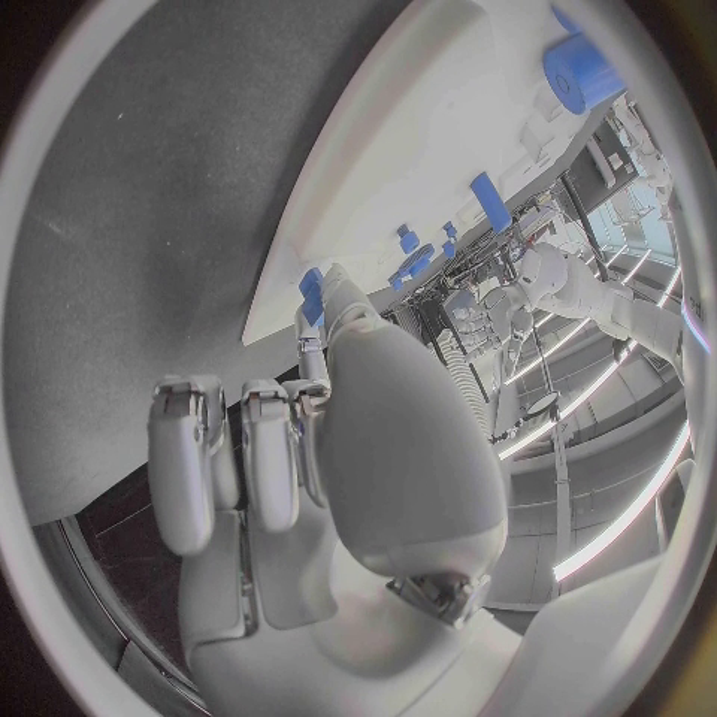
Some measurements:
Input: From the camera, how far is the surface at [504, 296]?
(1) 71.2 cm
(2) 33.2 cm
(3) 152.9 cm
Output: 2
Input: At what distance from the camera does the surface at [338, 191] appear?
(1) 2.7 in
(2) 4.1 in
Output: 1
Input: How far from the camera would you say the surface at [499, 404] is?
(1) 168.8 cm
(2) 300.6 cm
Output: 2
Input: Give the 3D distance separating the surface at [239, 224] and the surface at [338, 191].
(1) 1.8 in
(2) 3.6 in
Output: 1
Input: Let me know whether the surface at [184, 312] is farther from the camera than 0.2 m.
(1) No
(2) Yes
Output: 1
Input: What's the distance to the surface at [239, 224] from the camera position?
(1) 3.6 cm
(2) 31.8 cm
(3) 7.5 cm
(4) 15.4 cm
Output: 3
